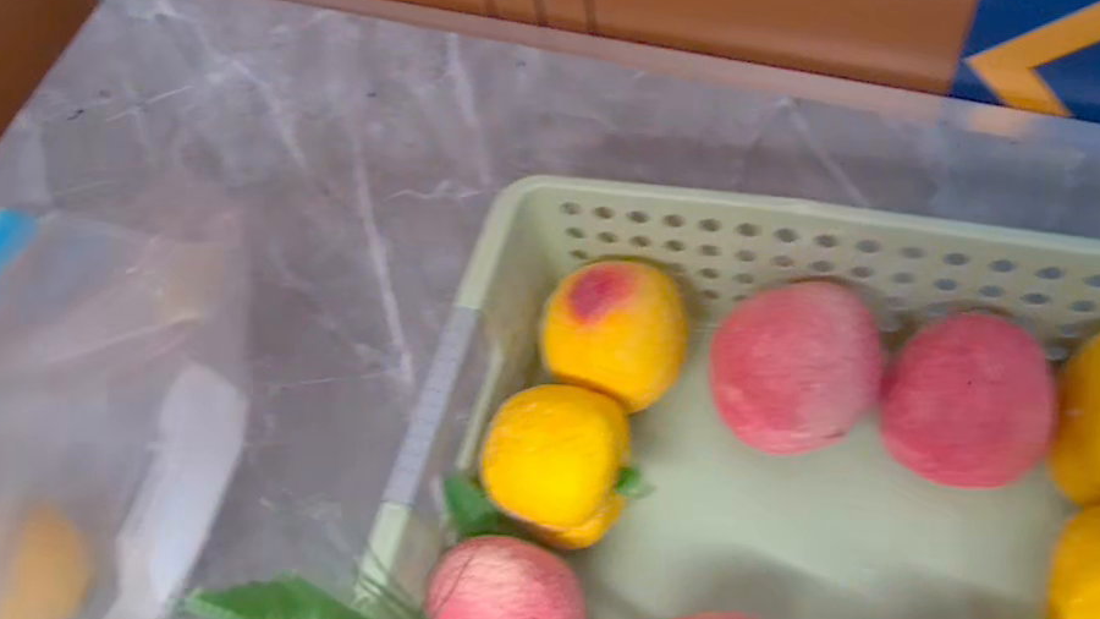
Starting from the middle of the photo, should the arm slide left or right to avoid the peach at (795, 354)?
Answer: left
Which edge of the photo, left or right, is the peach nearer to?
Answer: right
